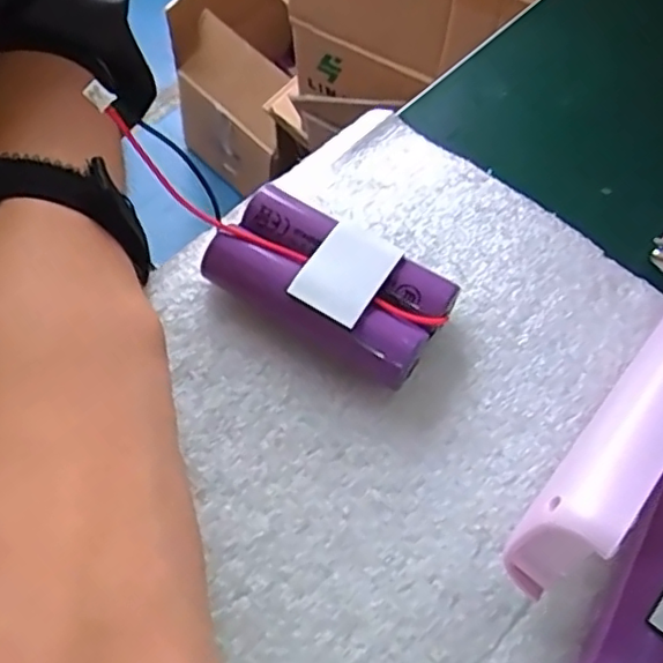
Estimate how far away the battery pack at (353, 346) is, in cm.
20.3
